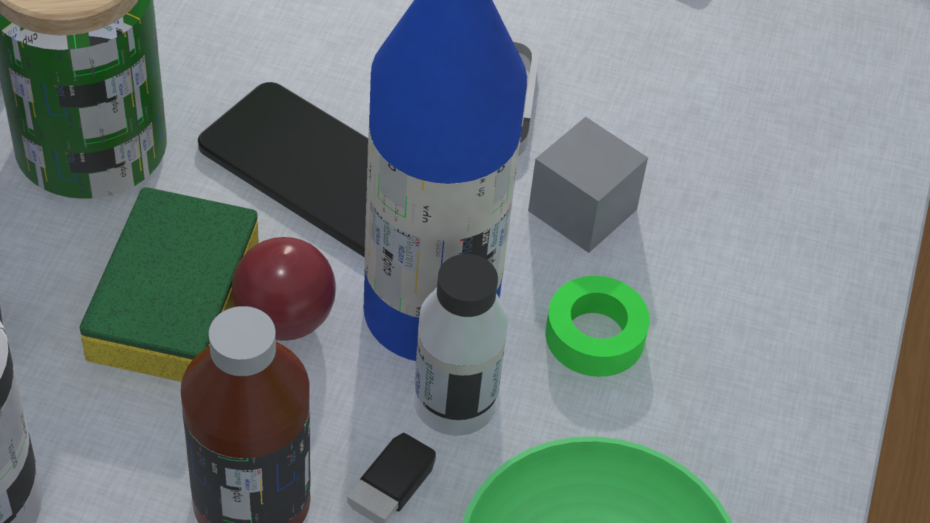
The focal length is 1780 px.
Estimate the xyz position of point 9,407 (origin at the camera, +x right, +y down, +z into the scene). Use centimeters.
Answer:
(-21.0, 6.7, 81.9)

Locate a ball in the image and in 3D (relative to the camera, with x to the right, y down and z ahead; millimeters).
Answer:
[286, 285], at (-95, 13, 943)

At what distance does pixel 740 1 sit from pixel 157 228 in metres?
0.432

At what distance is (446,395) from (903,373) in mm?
1077

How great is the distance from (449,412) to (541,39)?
31.3 centimetres

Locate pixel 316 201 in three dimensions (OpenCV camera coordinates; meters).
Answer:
(-0.087, -0.035, 1.038)

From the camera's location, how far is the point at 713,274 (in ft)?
3.391

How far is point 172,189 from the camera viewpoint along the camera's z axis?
1.048 m

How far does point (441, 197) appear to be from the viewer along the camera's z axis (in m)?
0.873

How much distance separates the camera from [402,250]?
91.2 cm

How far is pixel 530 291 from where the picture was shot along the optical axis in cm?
101.7

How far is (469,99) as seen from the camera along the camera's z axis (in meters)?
0.830

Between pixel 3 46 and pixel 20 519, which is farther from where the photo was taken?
pixel 3 46

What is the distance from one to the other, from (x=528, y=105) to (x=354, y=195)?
129 millimetres

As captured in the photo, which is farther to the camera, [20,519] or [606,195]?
[606,195]

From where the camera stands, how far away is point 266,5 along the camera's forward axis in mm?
1151

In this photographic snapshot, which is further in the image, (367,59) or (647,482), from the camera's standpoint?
(367,59)

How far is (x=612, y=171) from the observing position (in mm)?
1016
